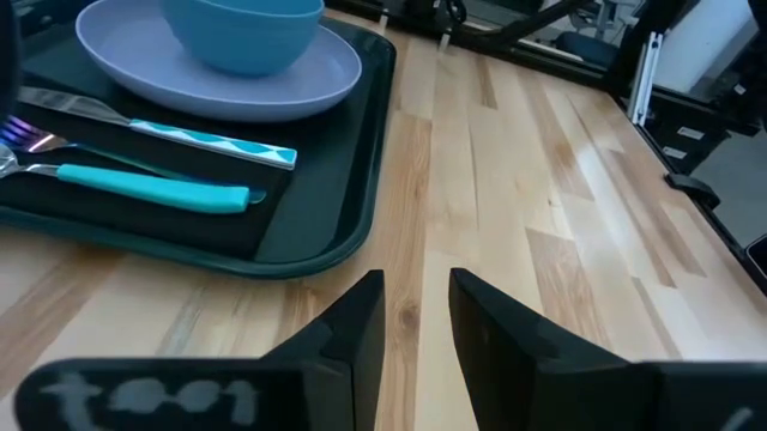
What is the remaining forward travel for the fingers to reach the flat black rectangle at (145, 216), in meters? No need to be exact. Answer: 0.11
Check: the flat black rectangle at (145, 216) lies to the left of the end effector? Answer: yep
